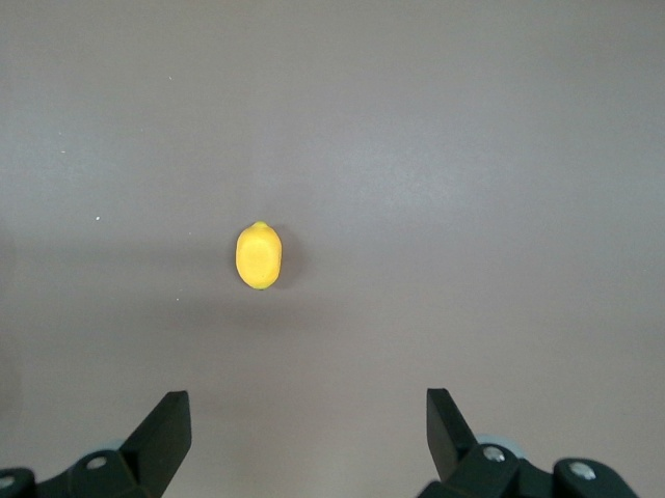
Approach-axis distance from fingertips to the lemon at x=260, y=244, please.
356 millimetres.
The lemon at x=260, y=244: how far above or below the gripper axis, as the wrist camera sees it?
Up: 27 millimetres.
Please report the left/right offset of the lemon at x=260, y=244 from the gripper.
Left: 81 millimetres.
